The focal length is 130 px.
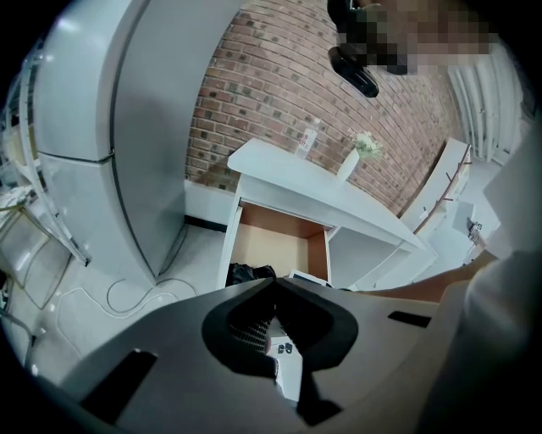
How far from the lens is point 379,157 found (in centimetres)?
75.9

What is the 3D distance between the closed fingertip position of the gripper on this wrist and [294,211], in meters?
0.222

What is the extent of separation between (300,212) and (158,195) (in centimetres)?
57.3

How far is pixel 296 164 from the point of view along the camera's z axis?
1.491 feet

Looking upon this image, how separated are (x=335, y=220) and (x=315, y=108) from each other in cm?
65.4

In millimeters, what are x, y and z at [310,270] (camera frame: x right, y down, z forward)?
(128, 187, 396)

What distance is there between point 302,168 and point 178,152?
23.03 inches

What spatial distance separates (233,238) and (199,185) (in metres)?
0.693

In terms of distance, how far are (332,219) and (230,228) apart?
0.900ft

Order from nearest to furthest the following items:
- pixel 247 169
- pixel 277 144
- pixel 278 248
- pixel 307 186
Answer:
1. pixel 247 169
2. pixel 307 186
3. pixel 278 248
4. pixel 277 144

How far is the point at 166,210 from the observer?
0.549 metres

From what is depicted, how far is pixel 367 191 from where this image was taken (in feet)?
3.074

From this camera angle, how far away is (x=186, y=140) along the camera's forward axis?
54.5cm

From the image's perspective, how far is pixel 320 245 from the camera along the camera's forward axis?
390 mm

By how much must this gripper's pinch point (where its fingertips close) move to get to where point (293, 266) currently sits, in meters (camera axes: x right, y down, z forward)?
(0.063, 0.116, 0.288)

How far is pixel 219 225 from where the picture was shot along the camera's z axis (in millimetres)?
959

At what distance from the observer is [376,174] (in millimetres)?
846

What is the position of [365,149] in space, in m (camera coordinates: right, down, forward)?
(0.504, -0.349, 0.556)

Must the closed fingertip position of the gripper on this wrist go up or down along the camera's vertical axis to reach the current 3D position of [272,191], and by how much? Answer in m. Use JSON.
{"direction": "up", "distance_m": 0.102}

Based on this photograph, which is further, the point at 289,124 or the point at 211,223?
the point at 211,223

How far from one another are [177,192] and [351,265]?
1020 millimetres

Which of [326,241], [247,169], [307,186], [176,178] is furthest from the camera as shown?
[176,178]

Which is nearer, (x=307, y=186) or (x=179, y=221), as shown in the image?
(x=307, y=186)

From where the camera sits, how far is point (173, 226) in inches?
26.55

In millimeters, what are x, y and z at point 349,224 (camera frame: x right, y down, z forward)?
(235, 29, 354)

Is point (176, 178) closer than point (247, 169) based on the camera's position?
No

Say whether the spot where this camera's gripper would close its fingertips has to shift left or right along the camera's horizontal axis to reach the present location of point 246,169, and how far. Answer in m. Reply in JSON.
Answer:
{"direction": "left", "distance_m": 0.048}
